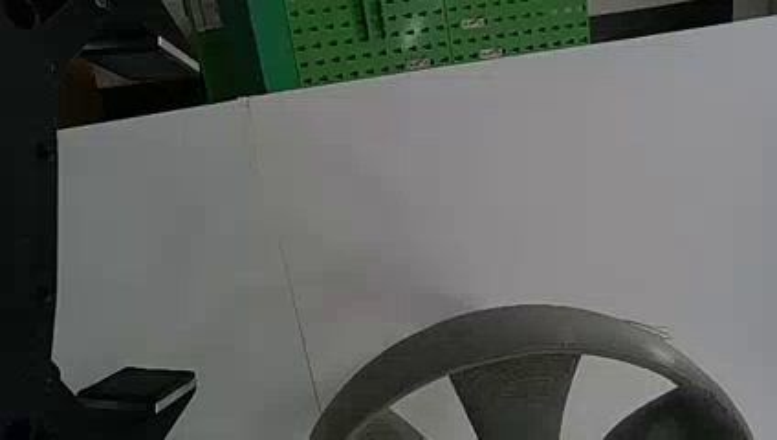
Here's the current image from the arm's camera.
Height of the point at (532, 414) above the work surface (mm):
237
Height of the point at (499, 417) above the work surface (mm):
234
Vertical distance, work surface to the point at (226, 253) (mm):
0
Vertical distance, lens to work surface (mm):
434
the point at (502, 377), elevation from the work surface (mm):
236
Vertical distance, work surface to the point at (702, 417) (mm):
240
